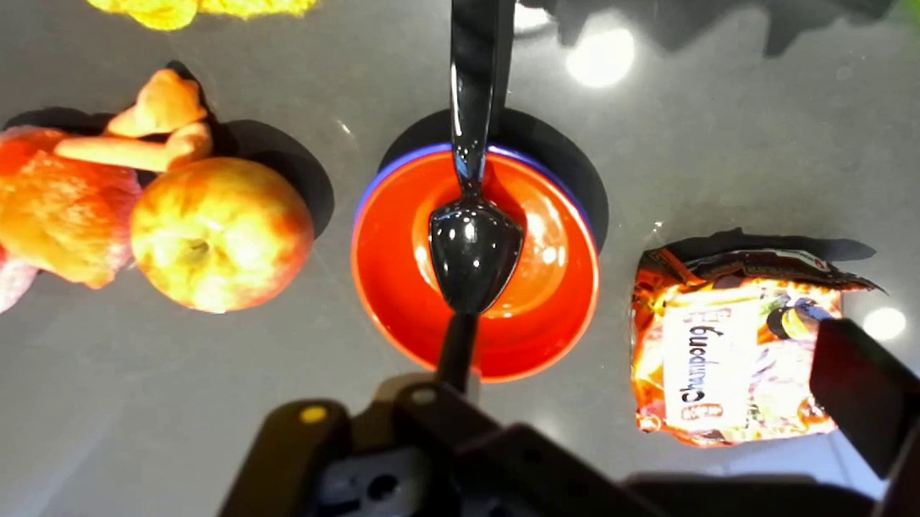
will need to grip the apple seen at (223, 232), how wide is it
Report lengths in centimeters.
8.8 cm
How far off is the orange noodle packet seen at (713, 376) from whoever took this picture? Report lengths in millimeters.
398 mm
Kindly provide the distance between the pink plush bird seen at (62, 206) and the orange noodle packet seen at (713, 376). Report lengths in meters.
0.386 m
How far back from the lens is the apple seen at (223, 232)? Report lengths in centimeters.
31.4 cm
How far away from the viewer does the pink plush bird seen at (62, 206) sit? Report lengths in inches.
13.1 in
